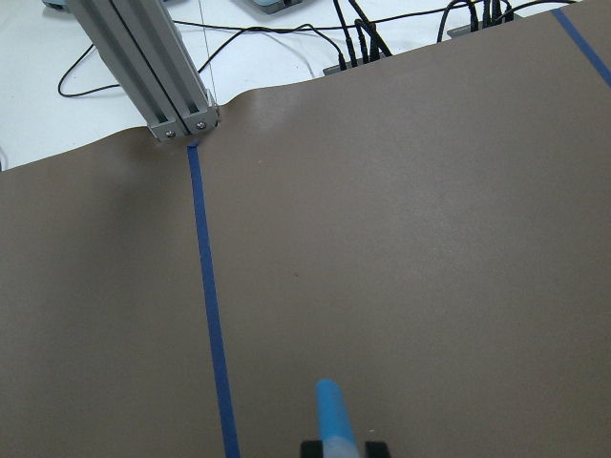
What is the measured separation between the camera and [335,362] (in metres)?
0.323

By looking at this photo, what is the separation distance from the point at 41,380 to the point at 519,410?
360mm

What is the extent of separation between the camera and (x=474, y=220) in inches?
14.19

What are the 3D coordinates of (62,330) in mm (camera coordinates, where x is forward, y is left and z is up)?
(372, 206, -87)

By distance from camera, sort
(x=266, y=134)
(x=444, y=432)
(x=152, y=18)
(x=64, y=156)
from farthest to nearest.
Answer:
(x=64, y=156) > (x=266, y=134) > (x=152, y=18) > (x=444, y=432)

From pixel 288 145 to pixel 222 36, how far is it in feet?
1.161

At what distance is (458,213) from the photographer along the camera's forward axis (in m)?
0.366

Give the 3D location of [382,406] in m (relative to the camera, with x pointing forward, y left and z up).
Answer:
(0.304, -0.053, -0.124)

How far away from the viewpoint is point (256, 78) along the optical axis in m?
0.630

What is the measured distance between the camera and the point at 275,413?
1.026 ft

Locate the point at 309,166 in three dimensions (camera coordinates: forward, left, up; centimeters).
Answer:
(41.3, -0.4, 5.7)

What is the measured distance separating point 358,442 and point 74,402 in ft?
0.719

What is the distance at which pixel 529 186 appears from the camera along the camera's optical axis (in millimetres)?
367

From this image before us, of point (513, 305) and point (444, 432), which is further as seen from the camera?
point (513, 305)

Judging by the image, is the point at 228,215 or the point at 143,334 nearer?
the point at 143,334

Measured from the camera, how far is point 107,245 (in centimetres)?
40.7

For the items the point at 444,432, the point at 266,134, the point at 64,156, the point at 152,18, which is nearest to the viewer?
the point at 444,432

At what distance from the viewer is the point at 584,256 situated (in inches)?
13.06

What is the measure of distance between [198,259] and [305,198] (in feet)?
0.358

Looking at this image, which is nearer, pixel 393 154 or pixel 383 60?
pixel 393 154

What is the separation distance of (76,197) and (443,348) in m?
0.370

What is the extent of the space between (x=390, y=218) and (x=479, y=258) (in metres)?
0.077

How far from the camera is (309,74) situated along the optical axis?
61.5 centimetres
